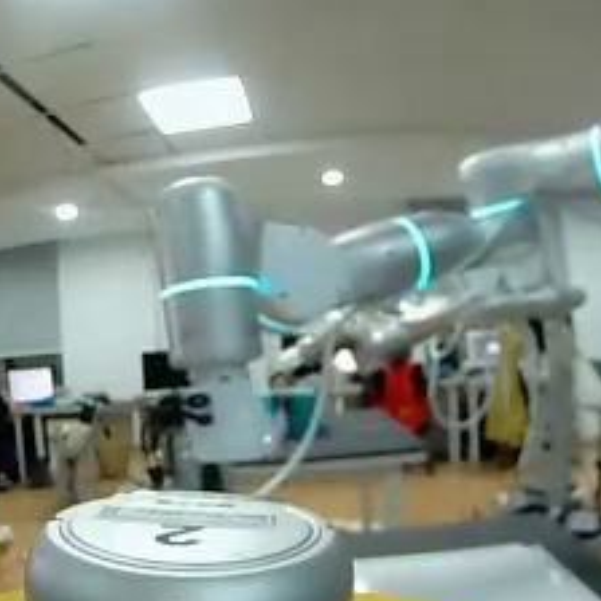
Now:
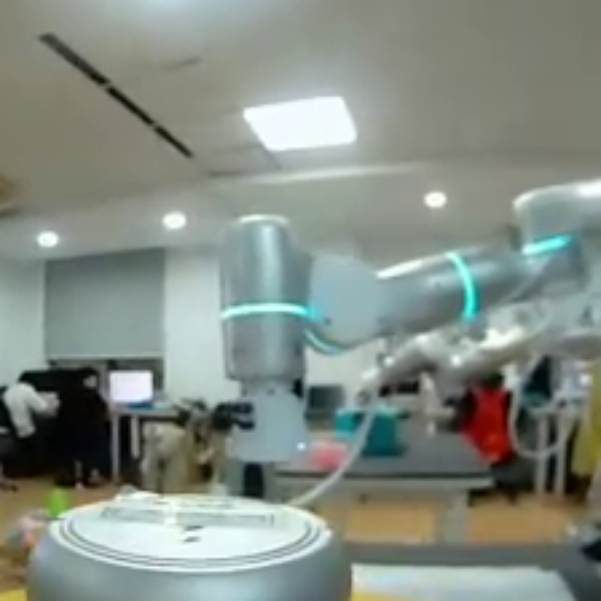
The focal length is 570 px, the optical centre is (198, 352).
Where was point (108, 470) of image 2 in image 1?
[15, 473]
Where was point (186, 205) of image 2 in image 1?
[78, 195]
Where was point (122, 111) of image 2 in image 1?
[13, 99]
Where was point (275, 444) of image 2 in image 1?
[238, 436]
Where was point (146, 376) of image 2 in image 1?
[45, 373]
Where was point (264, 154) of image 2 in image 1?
[158, 138]
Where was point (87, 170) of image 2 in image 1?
out of view
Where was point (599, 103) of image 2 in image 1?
[503, 76]
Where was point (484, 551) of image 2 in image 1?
[453, 531]
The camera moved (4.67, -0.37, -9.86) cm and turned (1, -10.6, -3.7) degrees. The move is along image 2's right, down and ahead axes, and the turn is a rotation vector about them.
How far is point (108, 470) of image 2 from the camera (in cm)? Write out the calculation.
Match in image 1: (15, 473)
Lens distortion: too large to triangulate
Estimated depth ~ 536.9 cm
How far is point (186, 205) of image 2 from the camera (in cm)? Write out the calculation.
Match in image 1: (78, 195)
Lens distortion: too large to triangulate
Estimated depth ~ 460.9 cm
